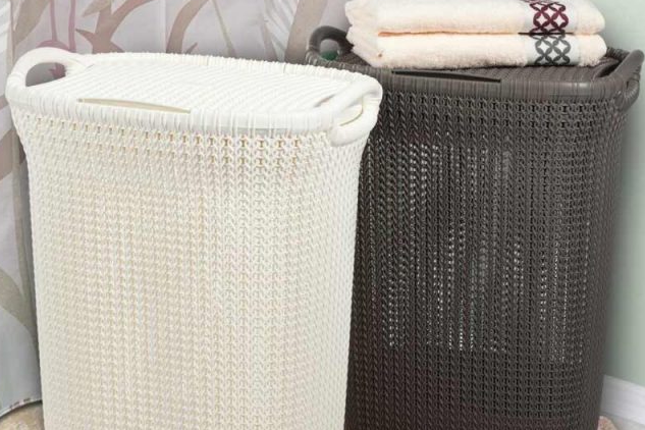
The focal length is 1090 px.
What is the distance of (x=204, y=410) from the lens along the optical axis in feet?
3.66

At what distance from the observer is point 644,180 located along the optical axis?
1.43 m

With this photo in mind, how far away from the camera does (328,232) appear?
1.10 meters

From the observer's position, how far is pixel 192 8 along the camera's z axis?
4.72 feet

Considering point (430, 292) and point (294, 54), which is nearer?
point (430, 292)

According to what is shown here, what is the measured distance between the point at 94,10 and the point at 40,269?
0.39 metres

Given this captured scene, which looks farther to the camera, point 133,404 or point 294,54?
point 294,54

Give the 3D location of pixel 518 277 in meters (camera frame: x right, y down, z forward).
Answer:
(0.22, 0.07, 1.24)

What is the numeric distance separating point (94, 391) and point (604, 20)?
30.4 inches

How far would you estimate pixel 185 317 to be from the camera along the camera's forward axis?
1.09 metres

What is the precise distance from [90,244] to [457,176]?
0.40 m

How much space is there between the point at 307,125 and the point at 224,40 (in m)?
0.50

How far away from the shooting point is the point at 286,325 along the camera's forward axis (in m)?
1.09

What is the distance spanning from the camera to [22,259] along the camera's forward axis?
1425mm

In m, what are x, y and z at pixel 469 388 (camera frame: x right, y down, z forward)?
(0.17, 0.21, 1.29)

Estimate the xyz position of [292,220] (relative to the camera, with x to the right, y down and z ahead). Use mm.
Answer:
(-28, 5, 1058)

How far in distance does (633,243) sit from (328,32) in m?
0.50

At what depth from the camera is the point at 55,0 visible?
1.37 metres

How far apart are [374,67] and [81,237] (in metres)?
0.39

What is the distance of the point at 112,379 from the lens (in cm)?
113

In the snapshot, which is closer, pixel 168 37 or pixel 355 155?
pixel 355 155
